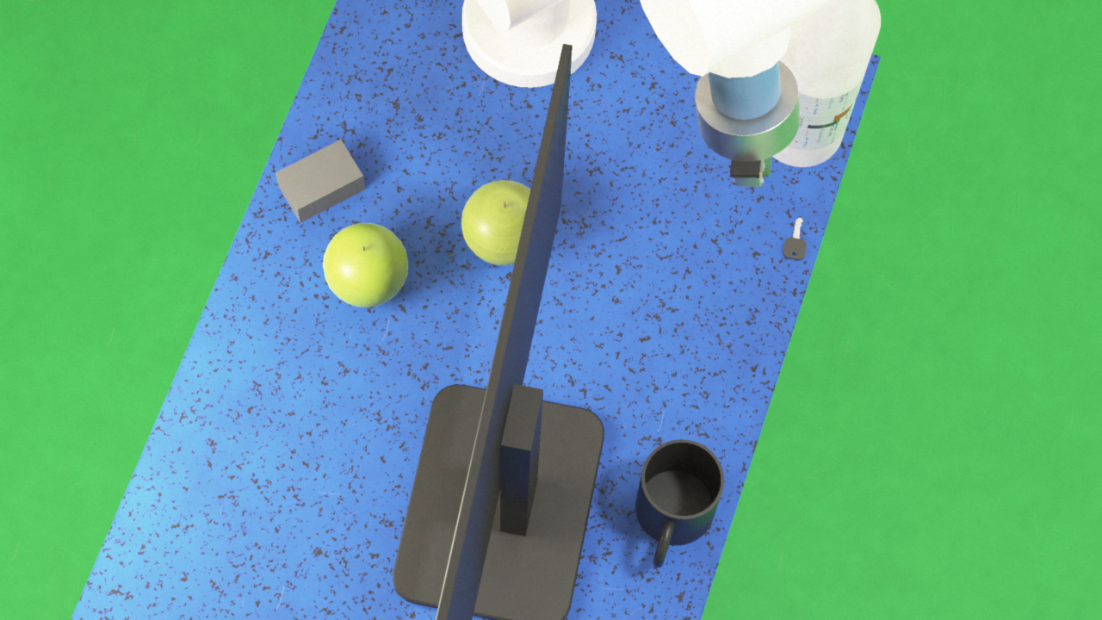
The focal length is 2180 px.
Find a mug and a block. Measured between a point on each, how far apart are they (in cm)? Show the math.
Mug: at (678, 494), depth ~ 208.4 cm
Block: at (320, 181), depth ~ 216.1 cm
Gap across the image ~ 46.4 cm
Depth gap = 216.1 - 208.4 = 7.7 cm
Distance = sqrt(gap across the image**2 + depth gap**2) = sqrt(46.4**2 + 7.7**2) = 47.0 cm
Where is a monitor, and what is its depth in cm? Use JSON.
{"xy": [506, 452], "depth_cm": 182.5}
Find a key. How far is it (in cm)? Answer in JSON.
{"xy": [795, 244], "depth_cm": 218.2}
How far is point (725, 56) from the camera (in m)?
1.63
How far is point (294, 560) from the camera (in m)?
2.06
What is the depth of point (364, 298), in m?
2.10
